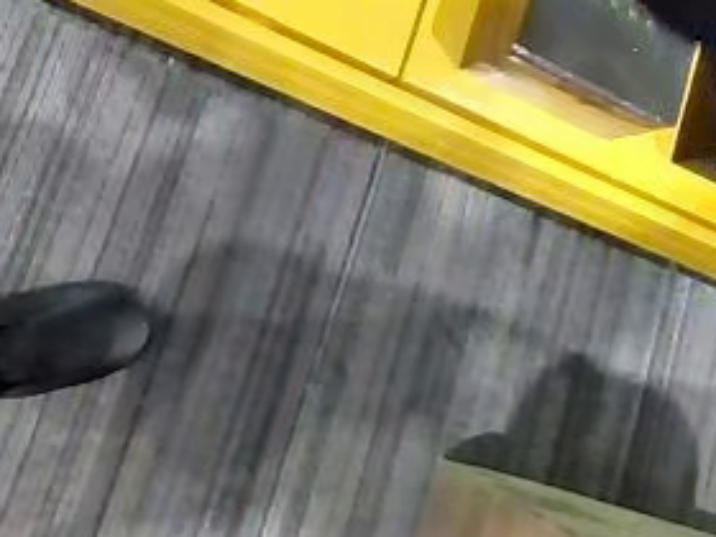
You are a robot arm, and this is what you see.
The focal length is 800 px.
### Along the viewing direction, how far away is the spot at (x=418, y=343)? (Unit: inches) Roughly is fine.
26 in.

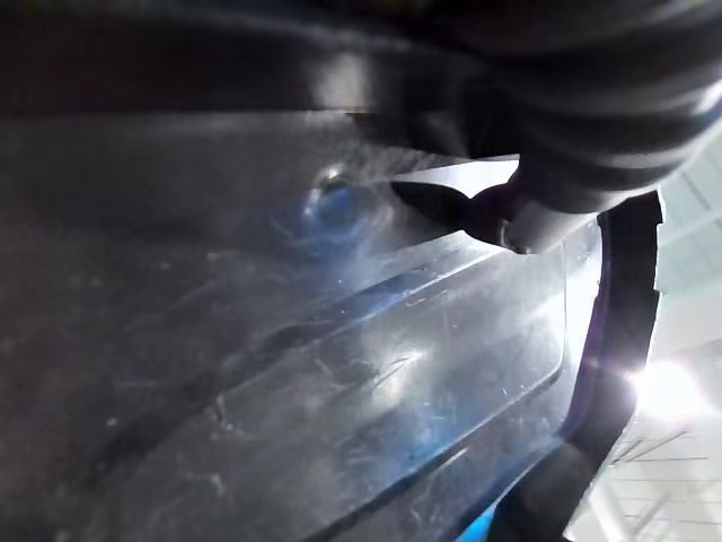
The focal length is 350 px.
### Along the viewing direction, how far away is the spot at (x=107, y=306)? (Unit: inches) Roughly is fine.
3 in.

